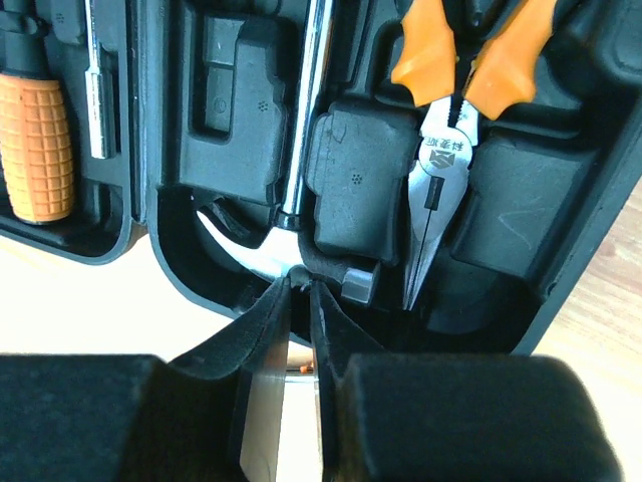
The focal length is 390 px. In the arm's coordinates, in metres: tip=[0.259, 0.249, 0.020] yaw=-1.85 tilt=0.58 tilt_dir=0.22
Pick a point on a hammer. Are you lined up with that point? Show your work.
Hammer: at (286, 248)
Where the gripper would land: (301, 289)
Gap right in the image ≈ -0.001 m
Gap up in the image ≈ 0.022 m
Image right, in the arm's axes = (cos(yaw), sin(yaw)) = (cos(-1.85), sin(-1.85)) = (-0.276, -0.961)
Image up, in the arm's axes = (-sin(yaw), cos(yaw)) = (0.961, -0.276)
Move = gap right × image right + gap up × image up = -0.001 × (-0.276, -0.961) + 0.022 × (0.961, -0.276) = (0.021, -0.005) m
Target = tip + move = (0.259, 0.249) + (0.021, -0.005) = (0.280, 0.244) m
Length of the move = √(0.021² + (-0.005)²) = 0.022 m
Lined up (within 0.02 m)? 0.022 ≥ 0.02, so no
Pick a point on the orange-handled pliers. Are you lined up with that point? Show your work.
Orange-handled pliers: at (500, 82)
Where the gripper would land: (301, 289)
Gap right in the image ≈ 0.057 m
Gap up in the image ≈ 0.074 m
Image right, in the arm's axes = (cos(yaw), sin(yaw)) = (cos(-1.85), sin(-1.85)) = (-0.276, -0.961)
Image up, in the arm's axes = (-sin(yaw), cos(yaw)) = (0.961, -0.276)
Move = gap right × image right + gap up × image up = 0.057 × (-0.276, -0.961) + 0.074 × (0.961, -0.276) = (0.055, -0.075) m
Target = tip + move = (0.259, 0.249) + (0.055, -0.075) = (0.314, 0.174) m
Length of the move = √(0.055² + (-0.075)²) = 0.093 m
Lined up (within 0.02 m)? 0.093 ≥ 0.02, so no
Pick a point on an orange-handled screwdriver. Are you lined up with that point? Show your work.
Orange-handled screwdriver: at (34, 128)
Where the gripper would land: (301, 289)
Gap right in the image ≈ -0.108 m
Gap up in the image ≈ 0.057 m
Image right, in the arm's axes = (cos(yaw), sin(yaw)) = (cos(-1.85), sin(-1.85)) = (-0.276, -0.961)
Image up, in the arm's axes = (-sin(yaw), cos(yaw)) = (0.961, -0.276)
Move = gap right × image right + gap up × image up = -0.108 × (-0.276, -0.961) + 0.057 × (0.961, -0.276) = (0.085, 0.088) m
Target = tip + move = (0.259, 0.249) + (0.085, 0.088) = (0.344, 0.337) m
Length of the move = √(0.085² + 0.088²) = 0.122 m
Lined up (within 0.02 m)? 0.122 ≥ 0.02, so no
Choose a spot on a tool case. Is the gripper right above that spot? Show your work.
Tool case: at (204, 70)
Where the gripper would land: (301, 289)
Gap right in the image ≈ -0.026 m
Gap up in the image ≈ 0.077 m
Image right, in the arm's axes = (cos(yaw), sin(yaw)) = (cos(-1.85), sin(-1.85)) = (-0.276, -0.961)
Image up, in the arm's axes = (-sin(yaw), cos(yaw)) = (0.961, -0.276)
Move = gap right × image right + gap up × image up = -0.026 × (-0.276, -0.961) + 0.077 × (0.961, -0.276) = (0.081, 0.004) m
Target = tip + move = (0.259, 0.249) + (0.081, 0.004) = (0.340, 0.253) m
Length of the move = √(0.081² + 0.004²) = 0.081 m
Lined up (within 0.02 m)? 0.081 ≥ 0.02, so no
